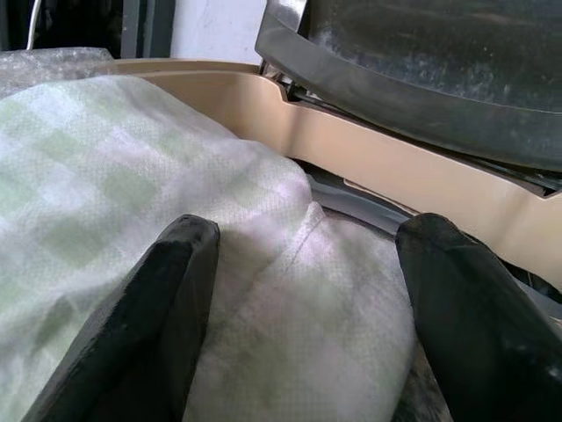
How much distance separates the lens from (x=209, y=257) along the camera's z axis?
0.082m

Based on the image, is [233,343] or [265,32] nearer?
[233,343]

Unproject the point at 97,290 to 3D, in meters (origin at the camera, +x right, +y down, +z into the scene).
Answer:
(-0.045, 0.020, 0.083)

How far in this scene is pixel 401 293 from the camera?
0.090 metres

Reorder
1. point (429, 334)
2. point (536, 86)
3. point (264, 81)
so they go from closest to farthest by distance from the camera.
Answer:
point (429, 334), point (536, 86), point (264, 81)

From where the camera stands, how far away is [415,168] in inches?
14.71

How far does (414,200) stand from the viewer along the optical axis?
385 millimetres

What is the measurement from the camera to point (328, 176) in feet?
1.485

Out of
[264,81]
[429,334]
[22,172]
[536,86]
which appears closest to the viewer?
[429,334]

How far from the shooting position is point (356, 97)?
389 mm

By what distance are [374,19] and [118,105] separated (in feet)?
1.129

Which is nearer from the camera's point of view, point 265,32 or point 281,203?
point 281,203

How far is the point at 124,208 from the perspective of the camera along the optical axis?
0.320ft

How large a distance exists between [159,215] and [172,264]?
37 millimetres

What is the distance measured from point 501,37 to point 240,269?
35.5 cm

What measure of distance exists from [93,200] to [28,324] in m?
0.034

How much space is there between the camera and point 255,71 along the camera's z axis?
423 millimetres

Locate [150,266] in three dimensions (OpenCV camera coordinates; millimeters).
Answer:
(-26, 11, 67)

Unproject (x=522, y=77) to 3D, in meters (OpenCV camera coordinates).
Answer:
(0.216, -0.118, 0.320)

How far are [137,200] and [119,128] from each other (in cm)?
2.8

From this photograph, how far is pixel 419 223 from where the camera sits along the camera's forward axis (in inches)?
3.42

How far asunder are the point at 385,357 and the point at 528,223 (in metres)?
0.317

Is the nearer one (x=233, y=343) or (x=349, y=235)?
(x=233, y=343)
